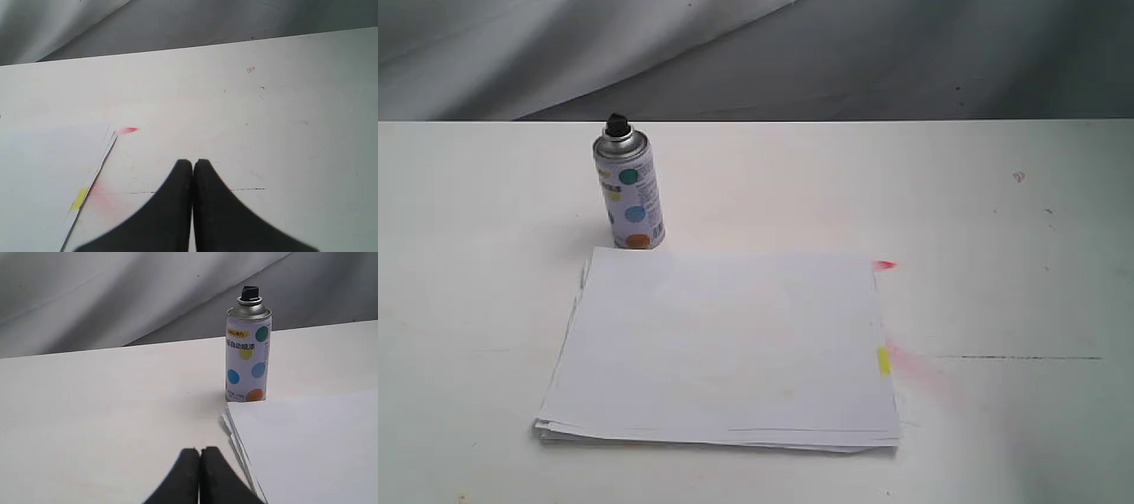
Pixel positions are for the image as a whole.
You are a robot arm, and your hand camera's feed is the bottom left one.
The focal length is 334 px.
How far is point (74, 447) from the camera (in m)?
0.42
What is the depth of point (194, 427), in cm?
44.0
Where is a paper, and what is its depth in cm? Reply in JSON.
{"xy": [327, 459], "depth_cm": 37.3}
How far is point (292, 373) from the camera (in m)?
0.55
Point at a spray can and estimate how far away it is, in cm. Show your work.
Pixel: (248, 355)
Opposite edges: (248, 286), (248, 401)
Size in pixels = 401 - 286 = 115 px
Actual size ≈ 15.3 cm
Distance = focal length * actual size / size in pixels = 334 * 15.3 / 115 = 44.4 cm
